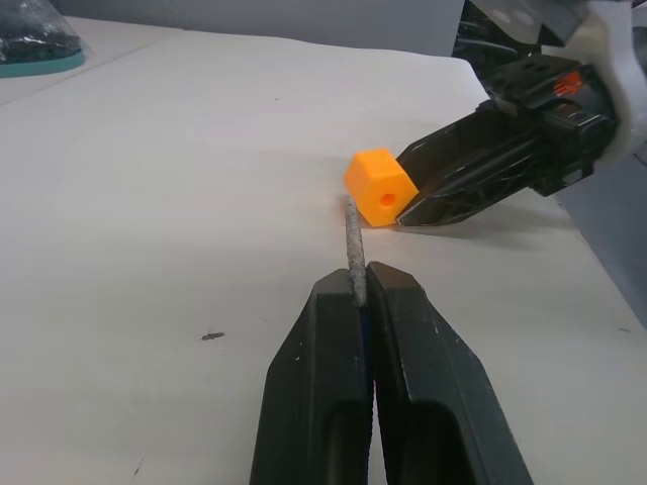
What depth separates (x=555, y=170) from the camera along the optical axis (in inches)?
7.21

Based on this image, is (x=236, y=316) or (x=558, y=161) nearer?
(x=236, y=316)

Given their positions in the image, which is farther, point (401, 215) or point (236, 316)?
point (401, 215)

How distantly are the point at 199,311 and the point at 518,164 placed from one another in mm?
149

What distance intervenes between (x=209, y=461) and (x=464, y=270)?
0.127 m

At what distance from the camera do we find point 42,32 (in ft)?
1.240

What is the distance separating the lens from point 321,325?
0.070 metres

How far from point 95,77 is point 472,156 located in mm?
351

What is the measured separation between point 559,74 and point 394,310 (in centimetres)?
15.3

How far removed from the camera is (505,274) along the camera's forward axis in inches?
7.03

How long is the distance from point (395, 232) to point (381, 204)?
0.016 meters

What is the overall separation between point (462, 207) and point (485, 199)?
11 mm

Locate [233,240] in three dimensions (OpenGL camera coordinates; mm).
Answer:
(-41, -1, -182)

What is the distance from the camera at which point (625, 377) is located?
0.454ft

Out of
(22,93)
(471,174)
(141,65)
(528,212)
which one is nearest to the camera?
(471,174)

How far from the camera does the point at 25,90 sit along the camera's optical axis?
32.4 cm

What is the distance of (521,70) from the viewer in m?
0.182

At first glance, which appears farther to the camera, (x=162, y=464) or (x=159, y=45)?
(x=159, y=45)

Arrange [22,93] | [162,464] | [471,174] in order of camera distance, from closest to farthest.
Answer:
[162,464], [471,174], [22,93]

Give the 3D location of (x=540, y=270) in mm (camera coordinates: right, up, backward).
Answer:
(100, -14, -182)

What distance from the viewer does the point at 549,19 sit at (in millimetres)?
160

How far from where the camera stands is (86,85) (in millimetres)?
347

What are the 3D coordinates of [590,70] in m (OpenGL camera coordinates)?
(0.113, 0.071, -0.167)
